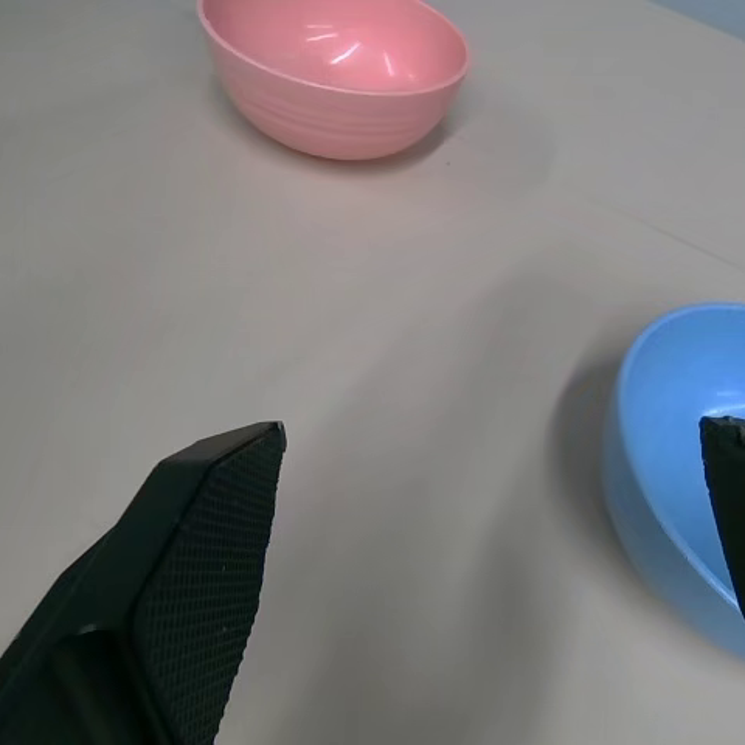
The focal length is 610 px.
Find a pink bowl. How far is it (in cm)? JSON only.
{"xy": [336, 72], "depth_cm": 35.1}
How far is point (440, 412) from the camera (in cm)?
23.3
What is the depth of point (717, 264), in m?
0.34
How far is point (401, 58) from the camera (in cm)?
35.9
